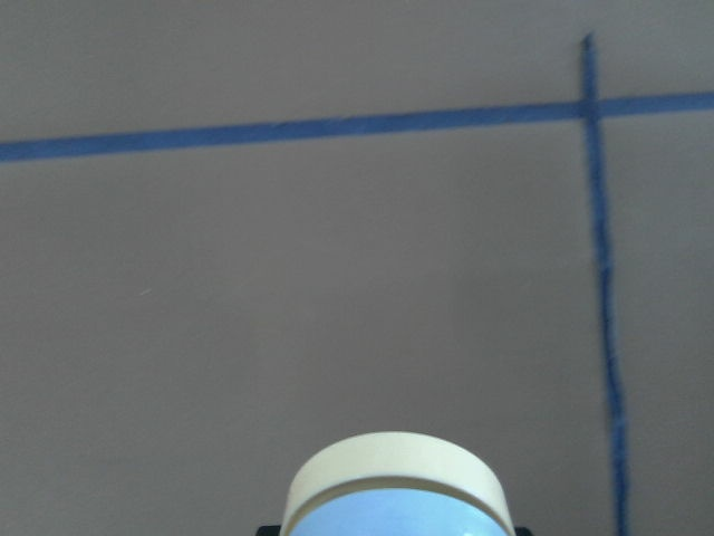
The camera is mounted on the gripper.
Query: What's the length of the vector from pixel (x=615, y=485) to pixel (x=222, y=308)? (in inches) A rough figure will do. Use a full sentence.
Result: The actual distance between pixel (x=615, y=485) and pixel (x=222, y=308) is close to 9 inches.
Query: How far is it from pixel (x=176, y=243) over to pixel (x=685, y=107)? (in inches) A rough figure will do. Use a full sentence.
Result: The estimated distance from pixel (x=685, y=107) to pixel (x=176, y=243) is 11 inches.
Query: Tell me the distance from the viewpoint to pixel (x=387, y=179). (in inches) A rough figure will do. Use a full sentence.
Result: The range from the camera to pixel (x=387, y=179) is 11 inches.
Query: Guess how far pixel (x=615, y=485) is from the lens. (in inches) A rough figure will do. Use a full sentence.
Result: Pixel (x=615, y=485) appears at a camera distance of 11 inches.
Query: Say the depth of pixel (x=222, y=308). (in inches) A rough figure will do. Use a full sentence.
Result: Along the camera's viewing axis, pixel (x=222, y=308) is 10 inches out.
